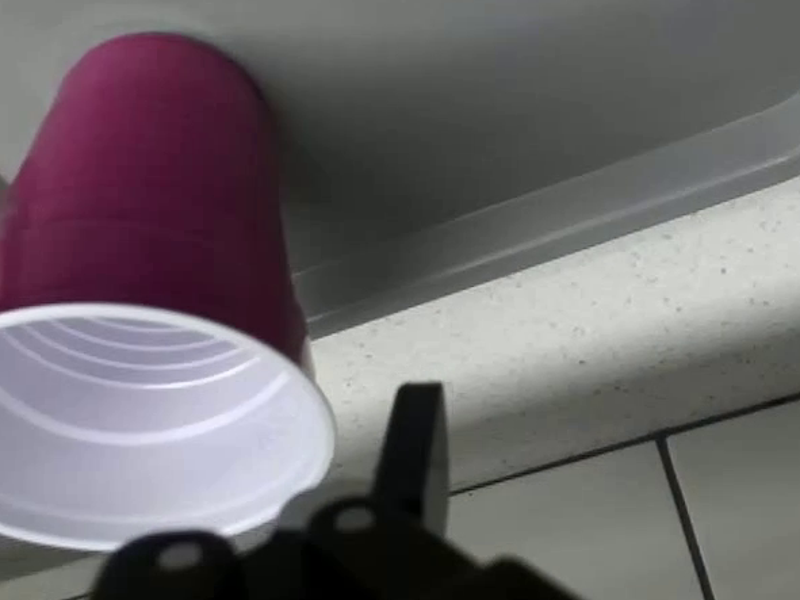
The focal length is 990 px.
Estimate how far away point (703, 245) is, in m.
0.379
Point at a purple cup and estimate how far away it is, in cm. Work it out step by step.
Pixel: (104, 413)
Endpoints: (38, 541), (273, 142)
Size in the image = √((273 - 38)² + (541 - 142)²) = 463 px
Physical size ≈ 11.9 cm
Distance = focal length × physical size / size in the image = 990 × 11.9 / 463 = 25.4 cm
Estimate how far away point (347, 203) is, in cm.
33.2
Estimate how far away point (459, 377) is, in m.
0.413
